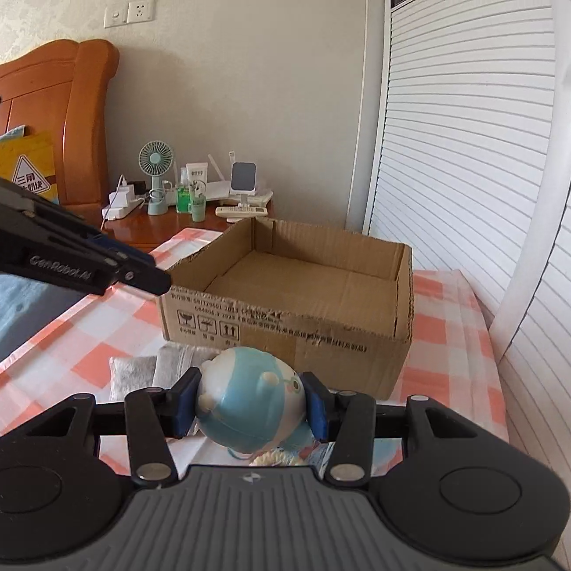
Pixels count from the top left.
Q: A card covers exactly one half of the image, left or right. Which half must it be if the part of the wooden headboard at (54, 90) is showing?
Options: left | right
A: right
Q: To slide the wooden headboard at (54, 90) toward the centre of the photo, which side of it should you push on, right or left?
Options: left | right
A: left
